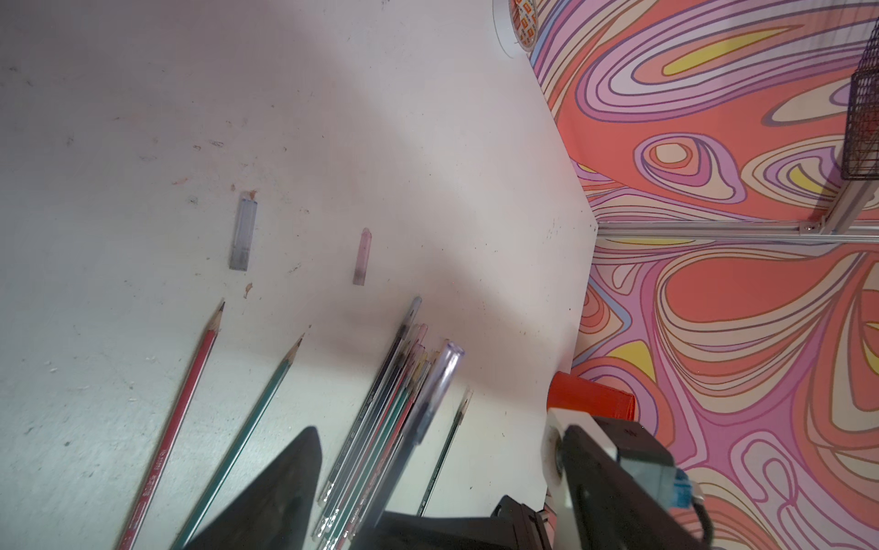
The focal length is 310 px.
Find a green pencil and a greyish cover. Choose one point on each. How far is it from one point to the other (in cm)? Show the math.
Green pencil: pixel (254, 415), depth ≈ 22.9 cm
Greyish cover: pixel (243, 230), depth ≈ 21.5 cm
Gap across the image ≈ 12.8 cm
Depth gap = 22.9 - 21.5 = 1.4 cm
Total distance = sqrt(gap across the image^2 + depth gap^2) = sqrt(12.8^2 + 1.4^2) = 12.9 cm
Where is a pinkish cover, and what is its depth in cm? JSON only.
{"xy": [362, 257], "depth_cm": 29.2}
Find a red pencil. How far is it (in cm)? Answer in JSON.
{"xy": [180, 412], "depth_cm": 19.5}
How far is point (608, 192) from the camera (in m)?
0.790
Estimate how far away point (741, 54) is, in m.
0.448
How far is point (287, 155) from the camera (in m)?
0.234
